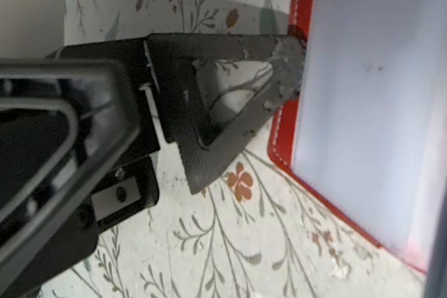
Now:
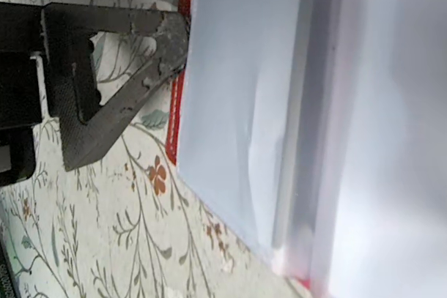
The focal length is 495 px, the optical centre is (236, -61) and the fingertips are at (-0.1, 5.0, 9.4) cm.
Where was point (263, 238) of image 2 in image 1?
[408, 245]
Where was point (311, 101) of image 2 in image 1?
out of view
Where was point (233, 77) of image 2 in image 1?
[365, 96]
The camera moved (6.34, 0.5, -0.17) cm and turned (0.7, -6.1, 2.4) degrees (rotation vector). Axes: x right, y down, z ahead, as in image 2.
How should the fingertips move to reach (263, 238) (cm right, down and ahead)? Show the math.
Match in image 1: (408, 245)
Lens distortion: small
Without the rotation = (408, 245) rotated by (-0.7, 6.1, -2.4) degrees = (485, 259)
Shift in x = 485 - 263 = 222 px
Pixels from centre = 485 - 236 = 249 px
Depth = (focal length * move right - pixels from centre * move ahead) / shift = (495 * 6.34 - 249 * (-0.17)) / 222 = (3138.3 - (-42.33)) / 222 = 3180.63 / 222 = 14.3 cm
Right of the camera ~ 0.8 cm
Down from the camera ~ 8.1 cm
From the fingertips = (right, down, depth) - fingertips = (0.8, 8.1, 14.3) - (-0.1, 5.0, 9.4) = (0.9, 3.1, 4.9) cm
Between the fingers? no
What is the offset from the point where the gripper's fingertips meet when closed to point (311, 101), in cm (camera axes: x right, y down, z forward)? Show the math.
Match in image 1: out of view, so can't triangulate
Depth by eye ~ 13.1 cm
Right of the camera ~ 2.0 cm
Down from the camera ~ 4.0 cm
From the fingertips = (right, down, depth) - fingertips = (2.0, 4.0, 13.1) - (-0.1, 5.0, 9.4) = (2.1, -1.0, 3.7) cm
Between the fingers? no
